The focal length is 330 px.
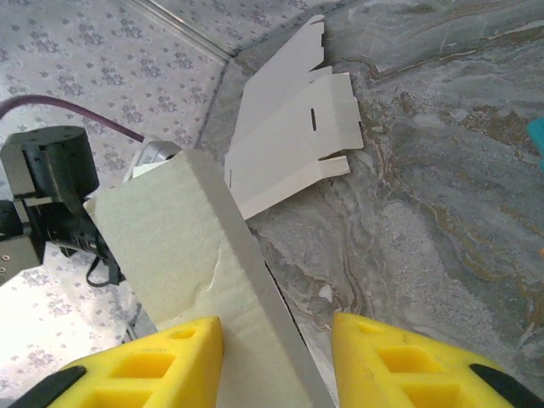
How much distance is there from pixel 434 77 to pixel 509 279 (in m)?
0.222

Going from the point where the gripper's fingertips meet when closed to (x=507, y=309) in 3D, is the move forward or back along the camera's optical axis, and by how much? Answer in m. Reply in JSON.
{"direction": "forward", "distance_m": 0.156}

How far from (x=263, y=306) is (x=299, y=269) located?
347 mm

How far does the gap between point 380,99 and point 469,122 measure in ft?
0.400

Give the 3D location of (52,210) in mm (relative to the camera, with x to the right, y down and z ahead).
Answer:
(-224, 6, 334)

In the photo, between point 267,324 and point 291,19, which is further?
point 291,19

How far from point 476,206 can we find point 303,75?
0.318 m

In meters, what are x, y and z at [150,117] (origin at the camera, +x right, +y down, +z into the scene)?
(-0.292, -0.206, 0.784)

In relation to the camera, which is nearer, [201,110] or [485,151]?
[485,151]

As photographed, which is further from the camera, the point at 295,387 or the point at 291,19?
the point at 291,19

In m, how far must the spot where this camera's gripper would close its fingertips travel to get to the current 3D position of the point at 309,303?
0.320

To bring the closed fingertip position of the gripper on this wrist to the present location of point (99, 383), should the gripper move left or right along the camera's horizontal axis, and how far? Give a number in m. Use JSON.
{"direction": "left", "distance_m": 0.033}

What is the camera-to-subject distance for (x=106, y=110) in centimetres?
72.9

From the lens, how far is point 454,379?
59mm

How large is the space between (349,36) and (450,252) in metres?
0.357

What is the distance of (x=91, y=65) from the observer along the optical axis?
2.292 feet

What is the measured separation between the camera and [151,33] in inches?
29.79

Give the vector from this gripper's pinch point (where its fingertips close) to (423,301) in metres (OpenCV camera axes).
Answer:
(0.135, 0.052, 0.205)

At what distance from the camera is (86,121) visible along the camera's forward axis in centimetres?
70.9

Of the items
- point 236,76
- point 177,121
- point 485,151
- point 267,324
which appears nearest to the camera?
point 267,324

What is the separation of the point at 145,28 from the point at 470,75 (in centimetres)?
69.8

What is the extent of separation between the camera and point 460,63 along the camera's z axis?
13.40 inches

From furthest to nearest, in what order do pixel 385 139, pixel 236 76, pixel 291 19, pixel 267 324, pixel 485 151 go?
pixel 236 76, pixel 291 19, pixel 385 139, pixel 485 151, pixel 267 324

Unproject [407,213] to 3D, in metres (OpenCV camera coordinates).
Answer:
(0.137, 0.010, 0.337)

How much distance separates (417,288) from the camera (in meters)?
0.306

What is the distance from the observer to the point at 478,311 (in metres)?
0.263

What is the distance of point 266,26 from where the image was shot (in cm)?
69.1
